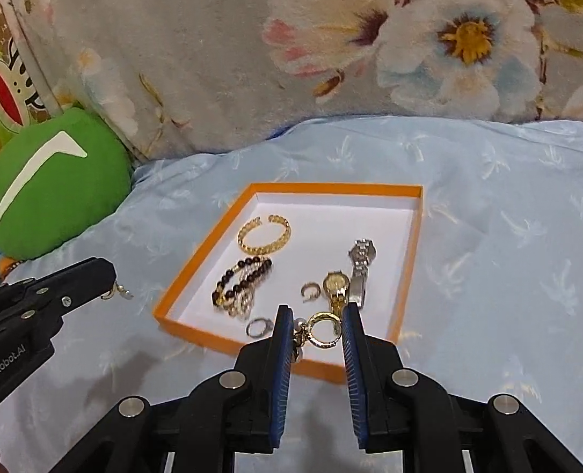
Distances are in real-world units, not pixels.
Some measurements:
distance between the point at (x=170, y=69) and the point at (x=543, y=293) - 54.8 cm
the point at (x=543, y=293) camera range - 21.3 cm
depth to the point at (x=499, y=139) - 33.3 cm
